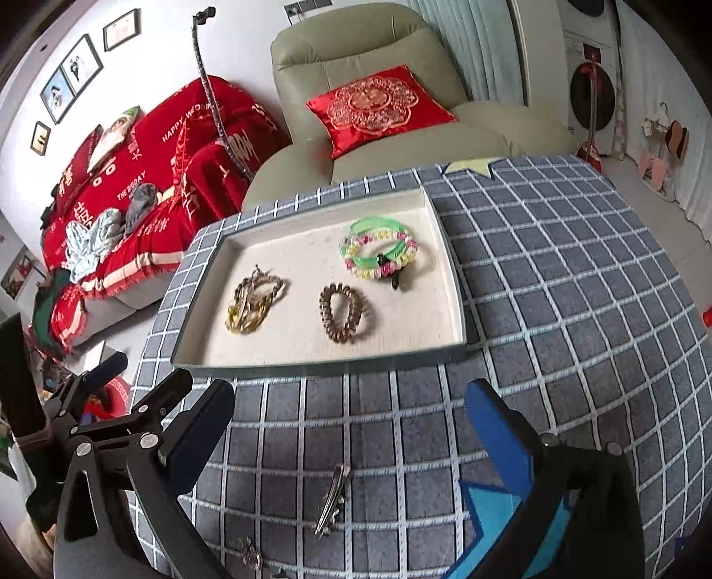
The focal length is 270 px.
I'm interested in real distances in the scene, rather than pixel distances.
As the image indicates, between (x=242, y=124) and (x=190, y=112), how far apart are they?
40.3cm

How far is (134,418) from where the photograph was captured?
0.109m

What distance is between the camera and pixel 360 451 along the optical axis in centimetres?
18.5

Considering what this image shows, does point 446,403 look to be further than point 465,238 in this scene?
No

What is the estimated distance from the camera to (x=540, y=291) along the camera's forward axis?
8.31 inches

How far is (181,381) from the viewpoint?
15.4 centimetres

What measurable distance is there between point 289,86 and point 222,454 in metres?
1.257

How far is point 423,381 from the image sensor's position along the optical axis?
203mm

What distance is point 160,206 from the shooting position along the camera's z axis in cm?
108.5

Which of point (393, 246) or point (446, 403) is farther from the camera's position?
point (393, 246)

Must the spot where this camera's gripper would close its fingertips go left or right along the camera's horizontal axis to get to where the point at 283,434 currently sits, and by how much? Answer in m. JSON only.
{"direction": "left", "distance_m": 0.056}

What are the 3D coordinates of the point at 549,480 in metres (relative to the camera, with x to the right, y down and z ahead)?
(0.053, 0.047, 0.046)

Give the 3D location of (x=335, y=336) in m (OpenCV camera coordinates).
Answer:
(-0.011, 0.027, 0.237)

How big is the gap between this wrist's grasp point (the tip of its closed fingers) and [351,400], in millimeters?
92

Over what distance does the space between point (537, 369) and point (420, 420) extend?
0.336 ft

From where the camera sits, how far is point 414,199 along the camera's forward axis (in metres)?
0.312

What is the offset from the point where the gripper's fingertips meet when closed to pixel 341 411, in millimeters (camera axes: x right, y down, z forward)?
(-7, 49, 79)

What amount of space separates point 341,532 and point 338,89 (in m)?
1.149

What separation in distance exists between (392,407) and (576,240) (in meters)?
0.273

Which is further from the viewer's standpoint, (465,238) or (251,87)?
(251,87)

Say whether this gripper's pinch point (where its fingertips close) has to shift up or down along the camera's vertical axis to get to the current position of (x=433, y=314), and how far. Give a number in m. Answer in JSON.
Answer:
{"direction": "up", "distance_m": 0.027}

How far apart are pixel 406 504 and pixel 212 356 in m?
0.249

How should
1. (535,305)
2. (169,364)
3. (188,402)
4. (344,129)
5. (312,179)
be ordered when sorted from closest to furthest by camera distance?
(535,305) < (188,402) < (169,364) < (312,179) < (344,129)

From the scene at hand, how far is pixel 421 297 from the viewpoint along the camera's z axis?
24.6 centimetres

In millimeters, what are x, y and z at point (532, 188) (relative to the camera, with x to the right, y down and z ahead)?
(256, -161, 293)

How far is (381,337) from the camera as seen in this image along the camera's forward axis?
0.235 metres

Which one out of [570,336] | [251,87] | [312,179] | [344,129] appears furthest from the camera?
[251,87]
